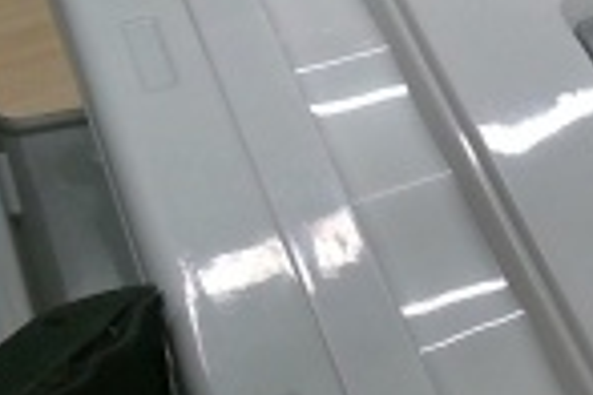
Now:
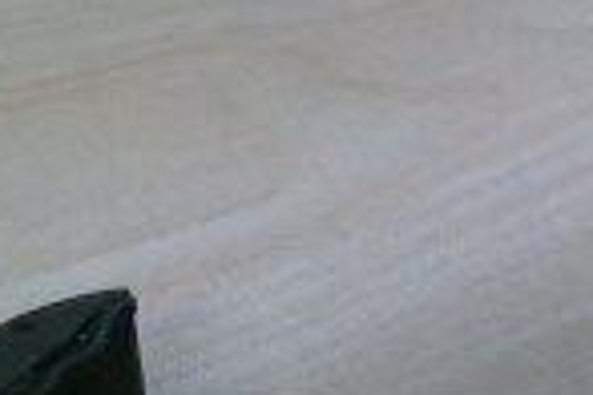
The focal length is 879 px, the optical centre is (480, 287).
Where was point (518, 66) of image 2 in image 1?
out of view
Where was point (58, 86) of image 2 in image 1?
out of view
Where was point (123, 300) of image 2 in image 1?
on the gripper
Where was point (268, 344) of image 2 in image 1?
out of view
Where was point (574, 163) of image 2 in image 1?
out of view
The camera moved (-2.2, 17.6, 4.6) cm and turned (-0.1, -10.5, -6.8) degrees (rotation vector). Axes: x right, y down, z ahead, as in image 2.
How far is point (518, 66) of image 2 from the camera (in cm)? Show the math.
In image 1: out of view, so can't triangulate
Depth by eye ≈ 12.4 cm
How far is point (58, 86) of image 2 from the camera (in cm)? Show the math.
In image 1: out of view, so can't triangulate
Depth by eye ≈ 12.3 cm
